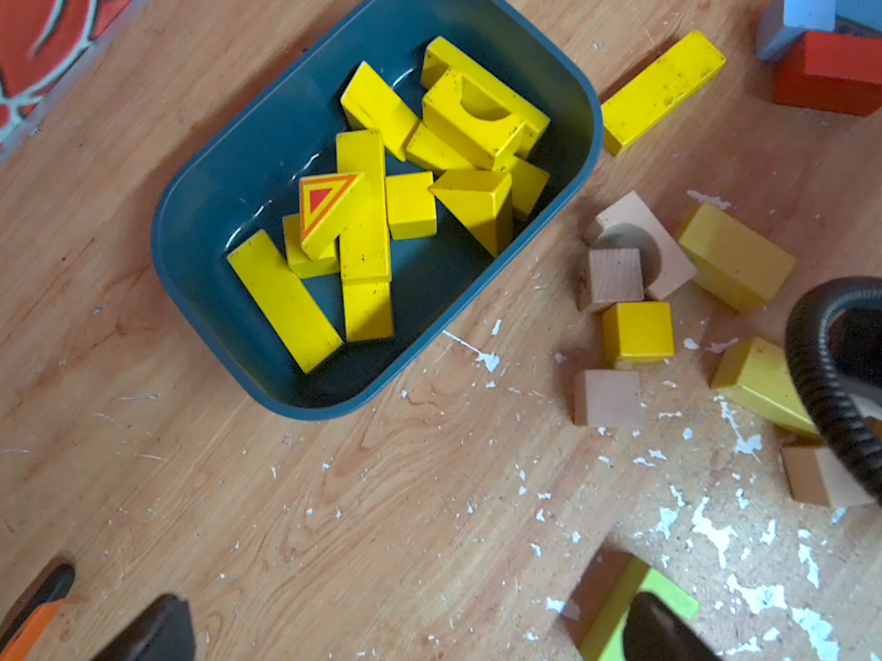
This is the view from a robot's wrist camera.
- approach-axis distance from the gripper tips to the blue bin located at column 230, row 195: 10.5 inches.
- gap fingertips the red-edged triangle located at column 321, row 188: 9.2 inches.
- left or right from the jaws to the blue bin: Left.
